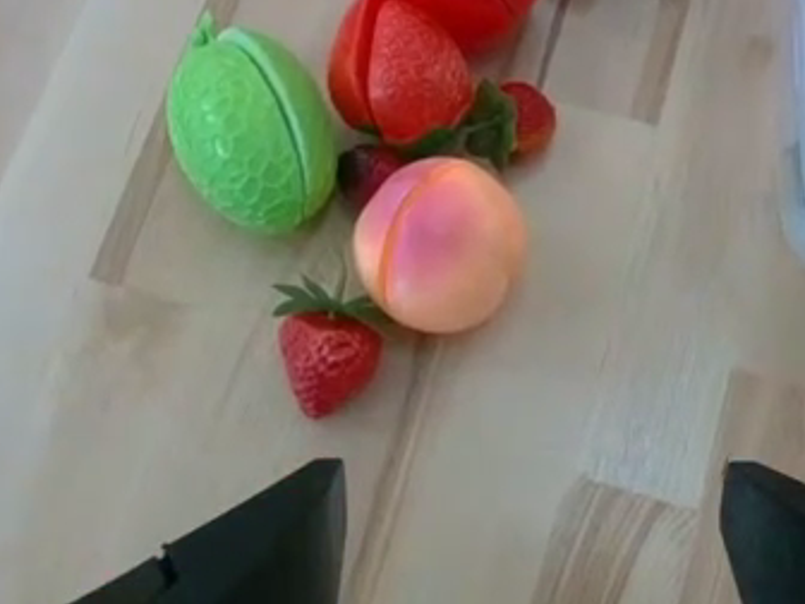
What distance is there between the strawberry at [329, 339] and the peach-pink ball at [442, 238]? 4.9 cm
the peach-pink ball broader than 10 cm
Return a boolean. False
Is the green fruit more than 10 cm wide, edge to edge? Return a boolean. False
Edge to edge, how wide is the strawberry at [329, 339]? 3.3 cm
